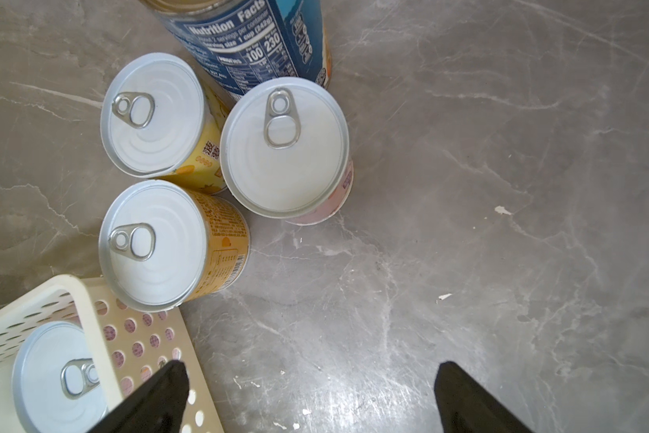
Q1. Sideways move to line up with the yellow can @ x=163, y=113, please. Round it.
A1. I'd say 9 cm left.

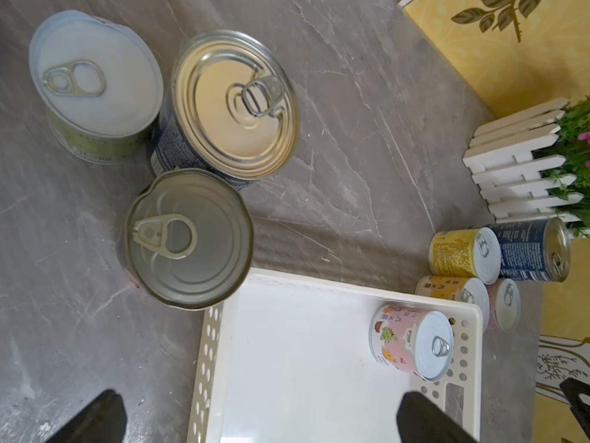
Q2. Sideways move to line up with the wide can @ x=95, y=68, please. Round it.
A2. I'd say 10 cm left.

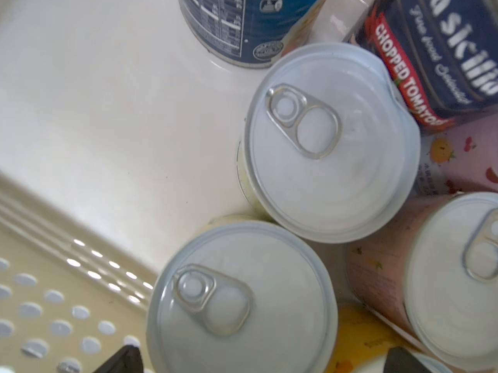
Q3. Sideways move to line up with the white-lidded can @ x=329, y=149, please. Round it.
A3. I'd say 3 cm right.

